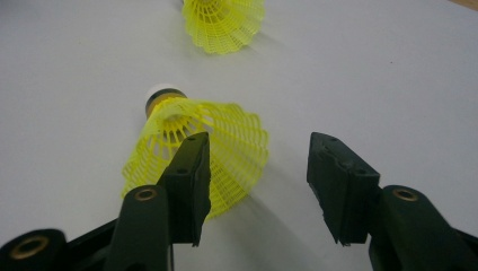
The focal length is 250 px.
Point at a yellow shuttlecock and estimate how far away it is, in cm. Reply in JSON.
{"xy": [223, 20], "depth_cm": 21.7}
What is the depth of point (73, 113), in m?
0.160
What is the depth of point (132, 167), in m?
0.121
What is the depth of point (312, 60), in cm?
20.6
